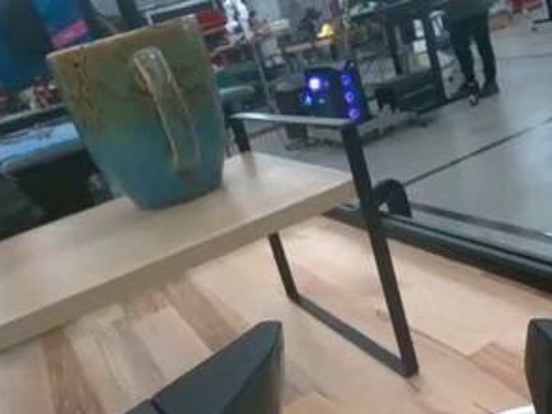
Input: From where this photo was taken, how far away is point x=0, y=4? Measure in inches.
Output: 43.1 inches
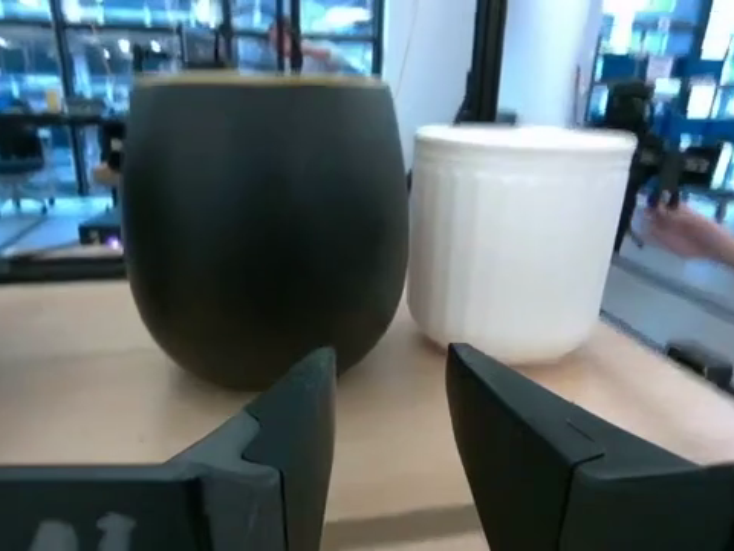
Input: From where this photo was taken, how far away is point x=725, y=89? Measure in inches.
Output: 162.2 inches
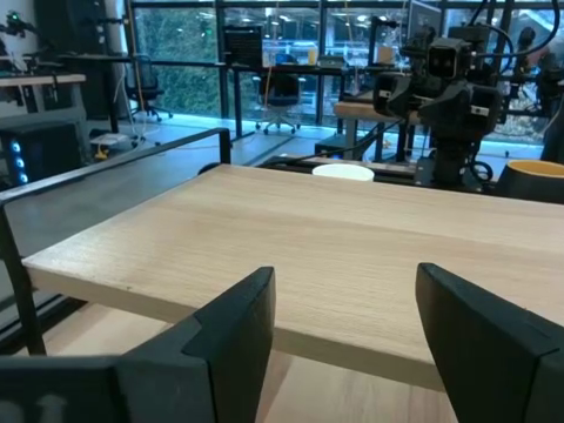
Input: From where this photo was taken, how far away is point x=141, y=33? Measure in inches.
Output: 165.7 inches
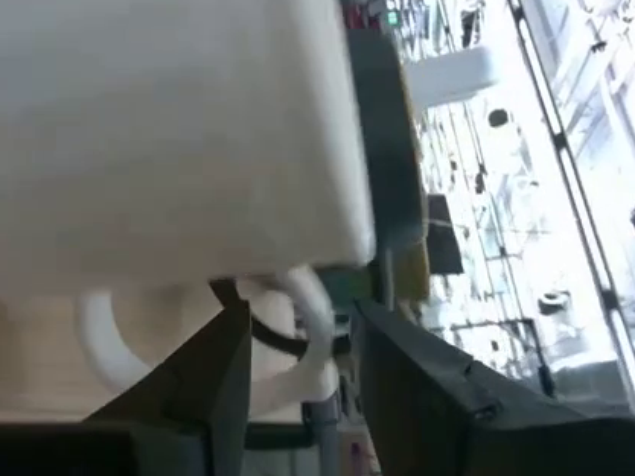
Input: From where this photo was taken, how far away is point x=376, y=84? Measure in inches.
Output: 7.2 inches
